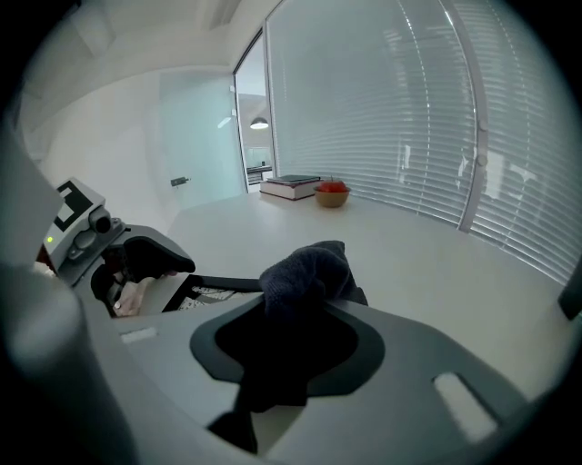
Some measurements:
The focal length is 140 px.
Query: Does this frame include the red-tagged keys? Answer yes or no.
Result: no
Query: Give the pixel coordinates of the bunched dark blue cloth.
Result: (305,272)
